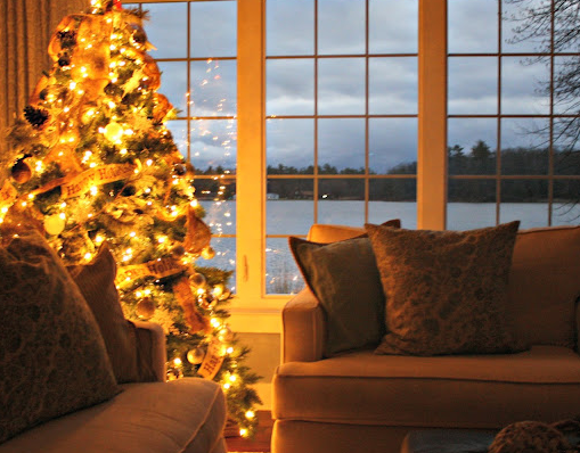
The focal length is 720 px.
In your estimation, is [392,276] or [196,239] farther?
[196,239]

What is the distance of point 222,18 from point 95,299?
2525 mm

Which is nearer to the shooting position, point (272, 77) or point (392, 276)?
point (392, 276)

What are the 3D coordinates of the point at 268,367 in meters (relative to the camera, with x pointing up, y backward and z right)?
(-0.83, -4.21, -0.13)

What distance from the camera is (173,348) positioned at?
10.8 ft

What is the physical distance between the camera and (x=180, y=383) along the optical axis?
7.67ft

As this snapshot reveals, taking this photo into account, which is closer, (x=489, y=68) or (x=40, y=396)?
(x=40, y=396)

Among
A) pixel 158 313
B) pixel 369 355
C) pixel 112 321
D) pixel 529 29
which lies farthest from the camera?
pixel 529 29

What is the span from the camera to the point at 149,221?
10.9ft

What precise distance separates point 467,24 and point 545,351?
2.13 meters

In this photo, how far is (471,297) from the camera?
9.08ft

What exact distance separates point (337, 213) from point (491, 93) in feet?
3.73

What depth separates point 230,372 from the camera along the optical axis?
135 inches

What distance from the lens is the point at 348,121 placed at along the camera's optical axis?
14.0ft

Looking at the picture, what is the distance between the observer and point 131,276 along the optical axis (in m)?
3.28

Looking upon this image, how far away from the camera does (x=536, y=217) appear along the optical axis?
13.7 ft

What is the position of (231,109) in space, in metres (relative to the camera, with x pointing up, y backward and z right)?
(0.70, -4.32, -0.35)

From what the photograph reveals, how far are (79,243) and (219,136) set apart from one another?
1373 mm

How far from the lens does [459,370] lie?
2526 millimetres

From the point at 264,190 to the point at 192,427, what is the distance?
7.79ft

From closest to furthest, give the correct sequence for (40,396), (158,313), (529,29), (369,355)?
(40,396), (369,355), (158,313), (529,29)

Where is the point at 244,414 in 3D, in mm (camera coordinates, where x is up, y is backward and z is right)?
(-888, -3377, -215)

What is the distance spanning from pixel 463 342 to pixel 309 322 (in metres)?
0.60
